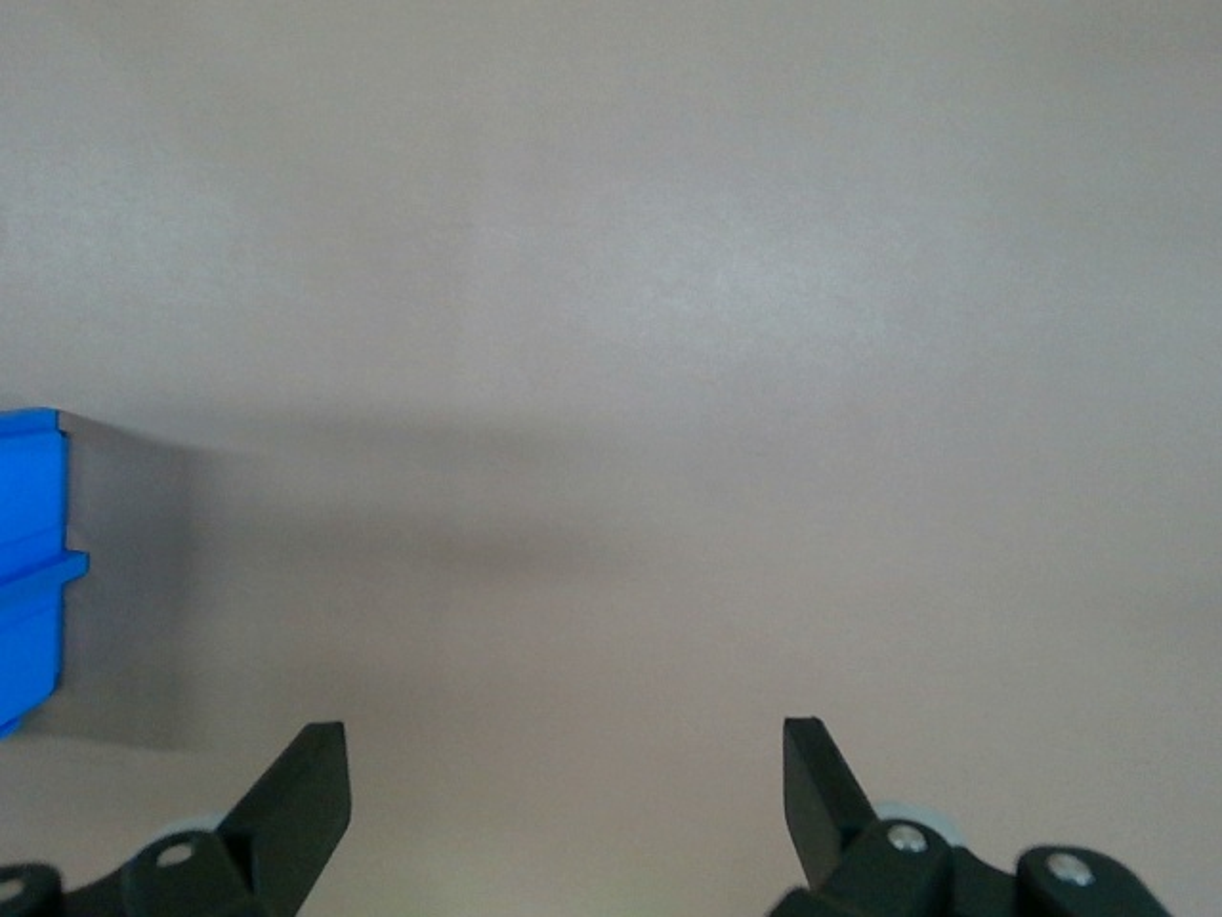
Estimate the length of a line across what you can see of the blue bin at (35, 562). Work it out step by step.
True span ≈ 23.6 cm
Opposite edges: (43, 409), (43, 700)
Apparent span = 700 - 409 = 291 px
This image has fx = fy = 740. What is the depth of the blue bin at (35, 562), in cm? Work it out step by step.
Distance from the camera = focal length * true span / apparent span = 740 * 23.6 / 291 = 60.0 cm
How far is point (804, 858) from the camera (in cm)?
13.2
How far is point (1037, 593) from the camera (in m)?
0.618
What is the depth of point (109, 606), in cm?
60.6
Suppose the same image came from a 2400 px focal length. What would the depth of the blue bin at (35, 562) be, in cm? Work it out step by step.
Distance from the camera = focal length * true span / apparent span = 2400 * 23.6 / 291 = 194.6 cm
